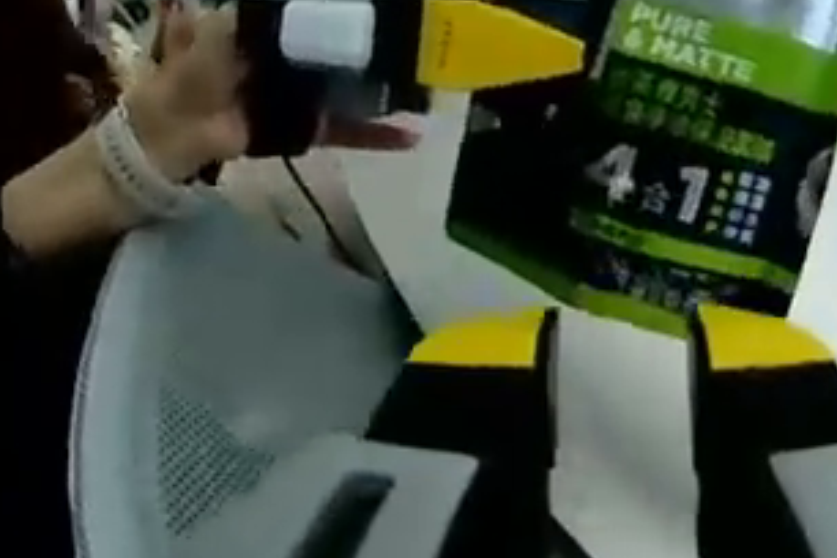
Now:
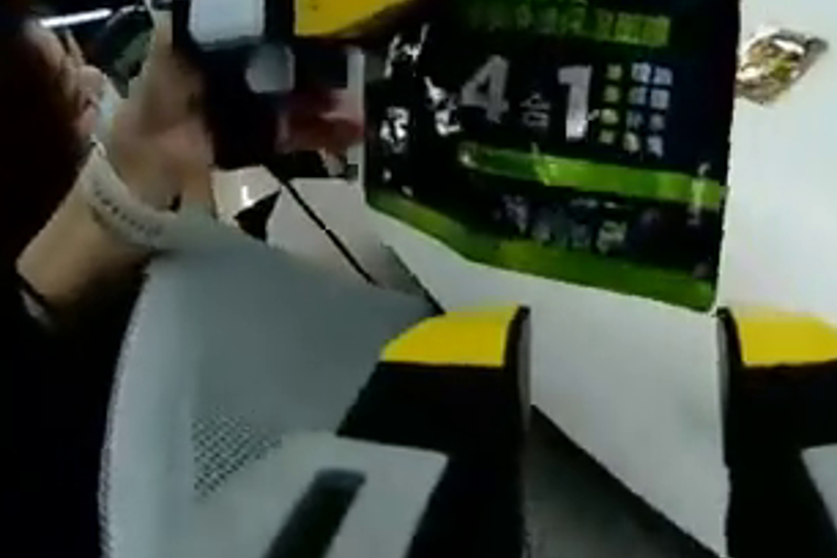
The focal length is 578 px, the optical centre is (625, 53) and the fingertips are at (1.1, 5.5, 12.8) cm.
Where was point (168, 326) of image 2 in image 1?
[149, 296]
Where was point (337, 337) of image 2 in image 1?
[311, 318]
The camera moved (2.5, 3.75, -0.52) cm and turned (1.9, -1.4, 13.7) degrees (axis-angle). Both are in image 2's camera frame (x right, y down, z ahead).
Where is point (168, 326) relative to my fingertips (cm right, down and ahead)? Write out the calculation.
Same point in image 1: (149, 296)
Lens distortion: too large to triangulate
Estimated depth ≈ 17.0 cm
Right of the camera ≈ -19.9 cm
Down from the camera ≈ 11.9 cm
From the fingertips = (right, down, depth) − fingertips = (-19.9, 11.9, 17.0) − (1.1, 5.5, 12.8) = (-21.0, 6.4, 4.2) cm
Would the fingertips close on that exact spot? no
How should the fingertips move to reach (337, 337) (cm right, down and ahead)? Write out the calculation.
Same point in image 1: (311, 318)
Lens distortion: too large to triangulate
Estimated depth ≈ 25.6 cm
Right of the camera ≈ -15.5 cm
Down from the camera ≈ 15.3 cm
From the fingertips = (right, down, depth) − fingertips = (-15.5, 15.3, 25.6) − (1.1, 5.5, 12.8) = (-16.6, 9.8, 12.8) cm
Would the fingertips close on that exact spot? no
